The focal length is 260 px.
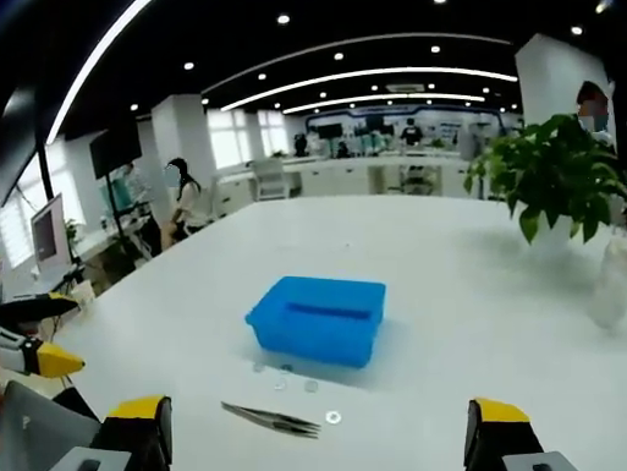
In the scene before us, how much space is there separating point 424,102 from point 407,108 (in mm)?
420

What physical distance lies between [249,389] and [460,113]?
239.76 inches

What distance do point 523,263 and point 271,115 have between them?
6049 millimetres

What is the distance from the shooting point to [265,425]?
214mm

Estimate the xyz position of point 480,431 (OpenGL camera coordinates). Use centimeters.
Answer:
(6.0, -6.5, -5.6)

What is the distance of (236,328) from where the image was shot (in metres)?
0.380

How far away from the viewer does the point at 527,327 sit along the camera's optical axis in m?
0.267

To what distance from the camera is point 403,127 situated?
5022mm

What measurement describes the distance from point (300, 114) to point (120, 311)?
19.165 ft

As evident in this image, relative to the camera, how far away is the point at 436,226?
2.214ft

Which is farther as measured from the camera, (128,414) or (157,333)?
(157,333)

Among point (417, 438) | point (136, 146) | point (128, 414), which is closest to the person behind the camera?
point (128, 414)

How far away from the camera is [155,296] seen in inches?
20.74

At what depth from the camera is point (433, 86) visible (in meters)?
4.493

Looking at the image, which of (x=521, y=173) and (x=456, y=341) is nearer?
(x=456, y=341)

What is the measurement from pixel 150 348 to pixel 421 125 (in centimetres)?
588.4

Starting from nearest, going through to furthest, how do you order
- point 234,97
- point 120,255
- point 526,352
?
point 526,352 < point 120,255 < point 234,97

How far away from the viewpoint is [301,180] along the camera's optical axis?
119.50 inches

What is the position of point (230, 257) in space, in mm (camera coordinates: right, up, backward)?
(-224, -55, -673)

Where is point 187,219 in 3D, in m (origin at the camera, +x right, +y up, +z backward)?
(-1.144, 0.178, -2.173)

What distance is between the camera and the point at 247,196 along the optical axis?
3308mm

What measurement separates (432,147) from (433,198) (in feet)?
14.018
